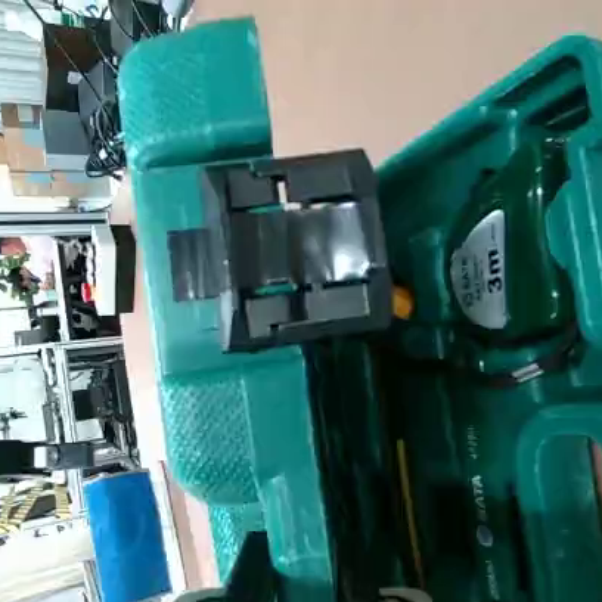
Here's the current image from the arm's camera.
Operator: need width of the dark latch
Robot: About 5.0 centimetres, judging by the image.
Operator: I want to know how far the tape measure is from the camera.
Robot: That's 20.9 centimetres.
Operator: From this vantage point, how far off is the dark latch?
Robot: Close to 13.2 centimetres.
